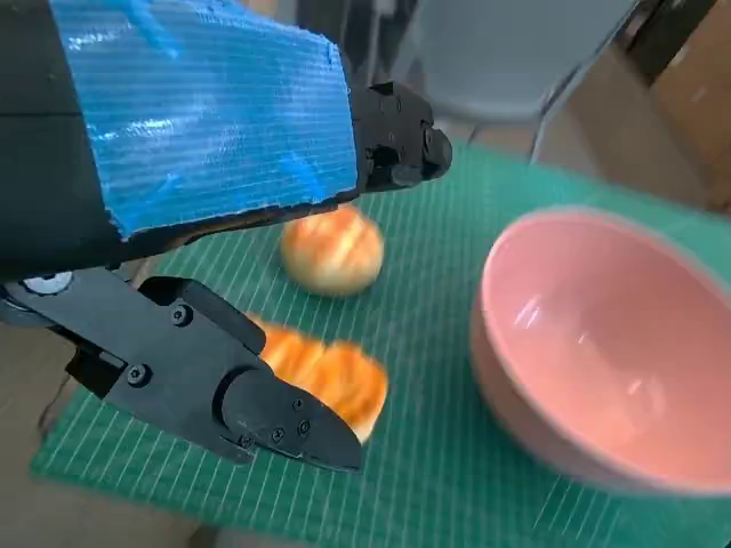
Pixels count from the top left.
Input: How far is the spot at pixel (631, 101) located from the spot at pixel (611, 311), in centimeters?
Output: Roughly 221.2 cm in a straight line.
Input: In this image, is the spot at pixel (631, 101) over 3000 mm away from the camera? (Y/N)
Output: N
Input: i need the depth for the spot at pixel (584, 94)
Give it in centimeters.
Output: 202.0 cm or so.
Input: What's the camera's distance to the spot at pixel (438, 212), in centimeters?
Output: The spot at pixel (438, 212) sits about 43.0 cm away.
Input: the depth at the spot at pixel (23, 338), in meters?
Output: Depth: 0.866 m.
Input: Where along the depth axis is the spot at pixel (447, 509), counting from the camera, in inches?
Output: Approximately 10.6 in.
